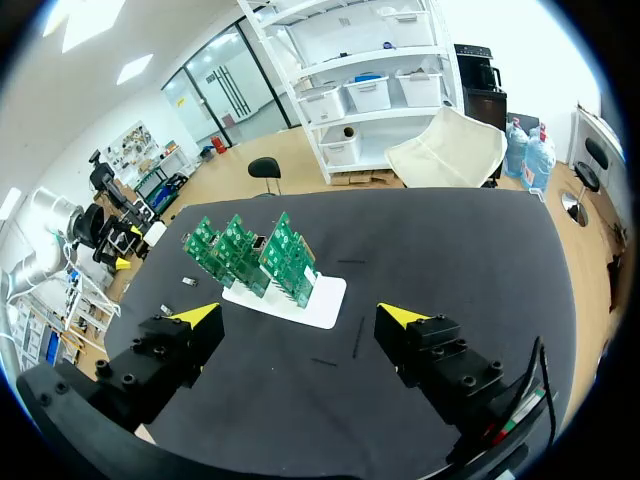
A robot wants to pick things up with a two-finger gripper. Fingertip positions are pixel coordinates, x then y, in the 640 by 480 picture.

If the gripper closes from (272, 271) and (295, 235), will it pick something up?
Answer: No

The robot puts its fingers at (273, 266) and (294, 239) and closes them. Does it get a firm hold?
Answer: No

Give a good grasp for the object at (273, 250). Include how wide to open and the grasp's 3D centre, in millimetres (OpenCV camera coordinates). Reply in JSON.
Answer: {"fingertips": [[263, 283], [302, 226]], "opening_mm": 81, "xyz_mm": [-25, 22, 228]}

